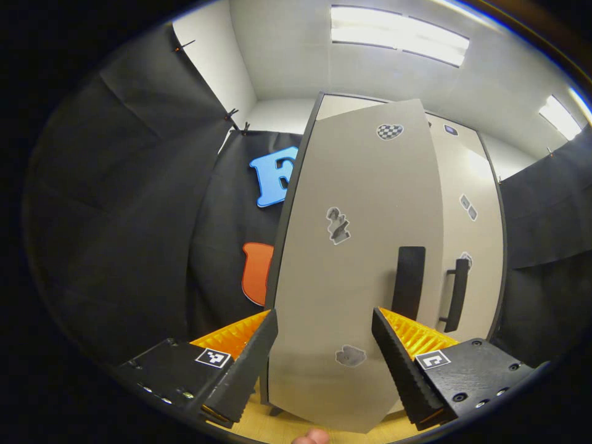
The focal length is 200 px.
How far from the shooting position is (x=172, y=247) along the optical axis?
2.324ft

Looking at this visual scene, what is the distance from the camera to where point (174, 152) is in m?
0.71

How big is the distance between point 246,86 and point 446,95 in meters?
2.27

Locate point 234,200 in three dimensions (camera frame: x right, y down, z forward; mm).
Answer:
(-303, -115, 920)

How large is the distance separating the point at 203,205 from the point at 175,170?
0.24 meters

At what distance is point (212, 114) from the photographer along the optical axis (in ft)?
2.95

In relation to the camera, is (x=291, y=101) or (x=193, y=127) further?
(x=291, y=101)

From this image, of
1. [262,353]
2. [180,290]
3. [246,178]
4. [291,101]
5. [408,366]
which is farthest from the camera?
[291,101]

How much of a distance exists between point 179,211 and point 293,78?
205.2 centimetres

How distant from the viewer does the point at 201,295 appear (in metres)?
0.73

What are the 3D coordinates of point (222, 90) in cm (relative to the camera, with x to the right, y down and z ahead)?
(-79.7, -142.9, 142.1)

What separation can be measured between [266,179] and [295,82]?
175.2 cm

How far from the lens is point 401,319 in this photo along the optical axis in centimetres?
11.0

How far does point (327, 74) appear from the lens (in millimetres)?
1545

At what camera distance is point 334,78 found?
157.9cm

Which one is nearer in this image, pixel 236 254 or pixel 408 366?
pixel 408 366

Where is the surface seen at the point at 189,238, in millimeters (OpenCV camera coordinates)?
(-477, 78, 780)

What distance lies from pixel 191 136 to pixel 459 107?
2582 millimetres

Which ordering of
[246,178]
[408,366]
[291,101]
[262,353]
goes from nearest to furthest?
[408,366], [262,353], [246,178], [291,101]

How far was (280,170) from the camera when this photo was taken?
0.99 meters

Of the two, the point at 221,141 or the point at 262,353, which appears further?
the point at 221,141

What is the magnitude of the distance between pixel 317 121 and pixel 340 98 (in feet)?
0.48

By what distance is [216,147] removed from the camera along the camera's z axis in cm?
97.3
